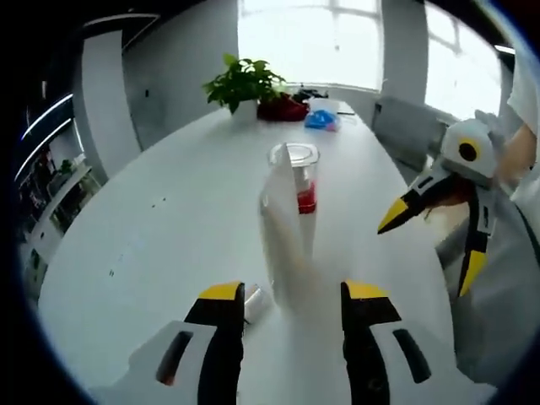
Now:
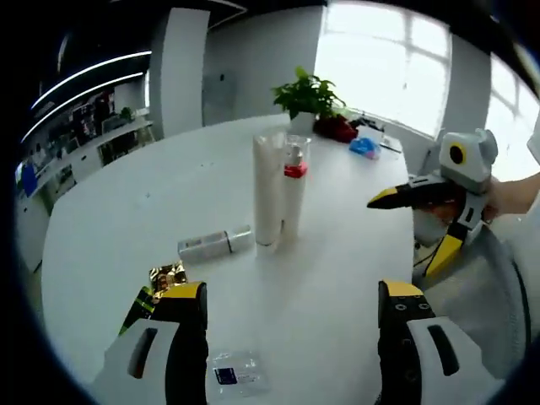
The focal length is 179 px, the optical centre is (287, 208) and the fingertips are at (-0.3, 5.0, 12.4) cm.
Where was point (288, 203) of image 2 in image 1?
[304, 237]
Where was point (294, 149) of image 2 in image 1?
[300, 171]
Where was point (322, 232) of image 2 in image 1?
[337, 251]
